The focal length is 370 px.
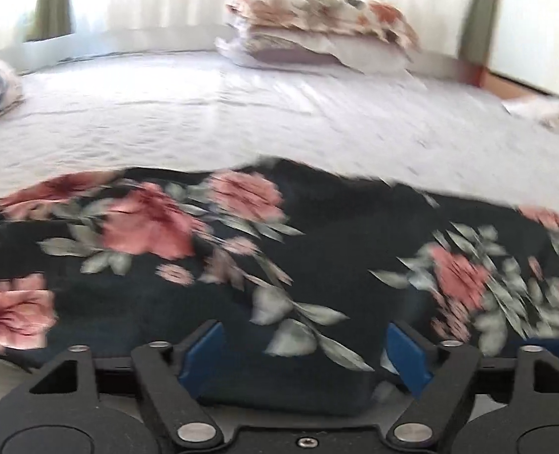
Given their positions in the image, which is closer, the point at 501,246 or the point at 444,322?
the point at 444,322

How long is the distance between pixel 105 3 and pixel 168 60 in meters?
0.552

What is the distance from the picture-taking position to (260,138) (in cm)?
54.4

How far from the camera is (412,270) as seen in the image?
287 mm

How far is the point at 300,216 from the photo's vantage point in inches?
13.39

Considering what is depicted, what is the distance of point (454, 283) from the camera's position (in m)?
0.275

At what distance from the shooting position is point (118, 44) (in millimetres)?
1488

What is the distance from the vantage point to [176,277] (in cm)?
25.4

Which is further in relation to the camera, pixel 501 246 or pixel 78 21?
pixel 78 21

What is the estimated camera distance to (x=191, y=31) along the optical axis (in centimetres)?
152.5

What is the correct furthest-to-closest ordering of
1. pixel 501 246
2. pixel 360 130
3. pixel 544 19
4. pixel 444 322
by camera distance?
1. pixel 544 19
2. pixel 360 130
3. pixel 501 246
4. pixel 444 322

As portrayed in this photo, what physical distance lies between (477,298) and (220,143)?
387 mm

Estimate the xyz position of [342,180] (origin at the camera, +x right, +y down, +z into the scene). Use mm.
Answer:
(65, -49, 380)

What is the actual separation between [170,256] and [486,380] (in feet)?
0.778

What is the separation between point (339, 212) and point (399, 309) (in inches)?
5.07

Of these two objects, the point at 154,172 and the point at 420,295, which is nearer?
the point at 420,295

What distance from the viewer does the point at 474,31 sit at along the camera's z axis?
1.610 meters

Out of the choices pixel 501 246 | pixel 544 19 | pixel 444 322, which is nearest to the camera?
pixel 444 322

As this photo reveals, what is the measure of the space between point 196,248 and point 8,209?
0.183m

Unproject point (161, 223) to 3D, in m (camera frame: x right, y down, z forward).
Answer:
(-0.098, -0.003, 0.297)

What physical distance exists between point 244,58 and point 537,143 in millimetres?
995

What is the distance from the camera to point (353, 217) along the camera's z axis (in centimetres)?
34.6

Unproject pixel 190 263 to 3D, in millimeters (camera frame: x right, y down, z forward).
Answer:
(-67, 26, 268)
